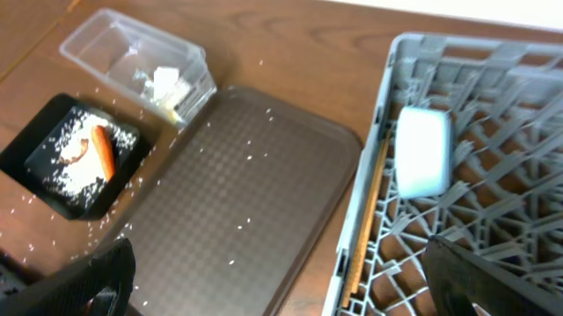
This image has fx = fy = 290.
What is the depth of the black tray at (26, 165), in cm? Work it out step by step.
Physical size ≈ 19.7 cm
Opposite edges: (41, 198), (105, 113)
Size in the image = √((105 - 41)² + (198 - 113)²) = 106 px
Distance = focal length · physical size / size in the image = 290 · 19.7 / 106 = 53.9 cm
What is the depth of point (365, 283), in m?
0.36
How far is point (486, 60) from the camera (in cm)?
40.6
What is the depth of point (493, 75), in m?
0.42
